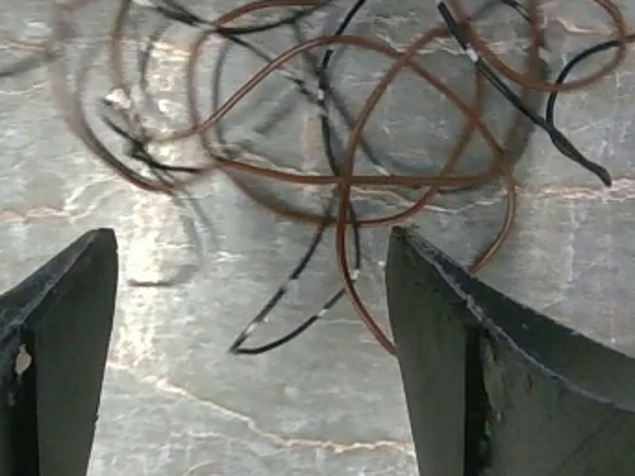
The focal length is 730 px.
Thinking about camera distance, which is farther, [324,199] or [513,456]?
[324,199]

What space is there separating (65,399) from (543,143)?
4.92 inches

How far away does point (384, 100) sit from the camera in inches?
7.16

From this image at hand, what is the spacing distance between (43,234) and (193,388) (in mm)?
61

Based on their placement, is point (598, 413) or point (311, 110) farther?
point (311, 110)

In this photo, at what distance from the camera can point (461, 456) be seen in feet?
0.348

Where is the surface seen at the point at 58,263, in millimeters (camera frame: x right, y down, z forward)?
(-45, 5, 123)

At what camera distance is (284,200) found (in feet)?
0.627

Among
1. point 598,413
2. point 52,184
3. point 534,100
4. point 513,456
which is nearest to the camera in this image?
point 598,413

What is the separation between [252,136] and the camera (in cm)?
18.8

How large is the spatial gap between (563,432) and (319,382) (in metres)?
0.133

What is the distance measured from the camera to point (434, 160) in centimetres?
18.4

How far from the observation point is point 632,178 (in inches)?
7.03

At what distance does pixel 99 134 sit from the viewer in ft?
0.635

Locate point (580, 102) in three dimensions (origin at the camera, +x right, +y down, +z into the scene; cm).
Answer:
(6.3, -3.3, 17.6)

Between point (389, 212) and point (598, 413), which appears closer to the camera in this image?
point (598, 413)

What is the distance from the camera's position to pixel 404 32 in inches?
6.97

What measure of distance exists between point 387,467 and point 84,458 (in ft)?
0.331

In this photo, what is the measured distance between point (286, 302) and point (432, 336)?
0.269 ft

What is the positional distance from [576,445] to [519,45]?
0.415ft

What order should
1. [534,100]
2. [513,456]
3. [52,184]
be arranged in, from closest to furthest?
[513,456], [534,100], [52,184]

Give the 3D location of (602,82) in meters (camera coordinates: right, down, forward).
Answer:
(0.068, -0.037, 0.174)

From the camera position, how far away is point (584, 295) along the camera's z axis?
18.7cm
